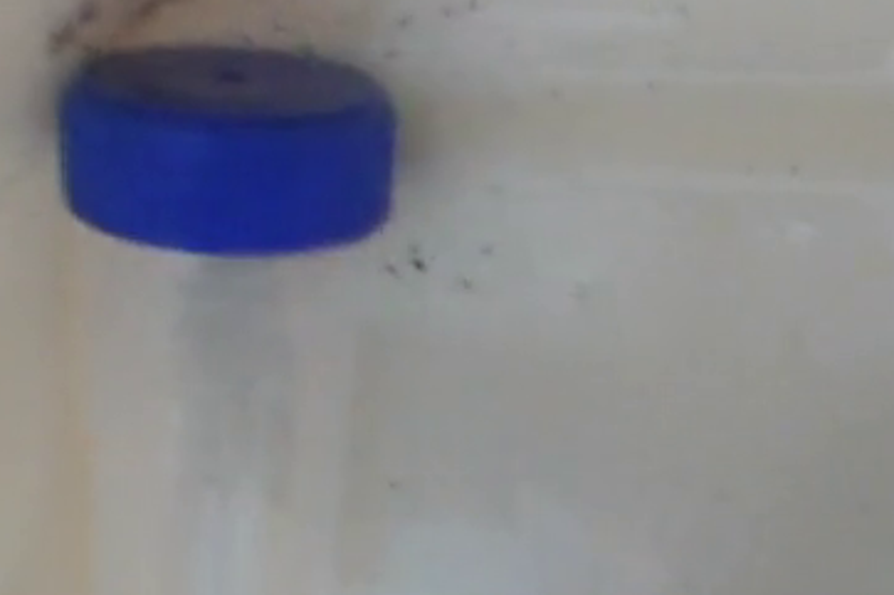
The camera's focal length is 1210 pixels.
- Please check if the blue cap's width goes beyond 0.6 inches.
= Yes
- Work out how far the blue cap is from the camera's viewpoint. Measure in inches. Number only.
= 4.3
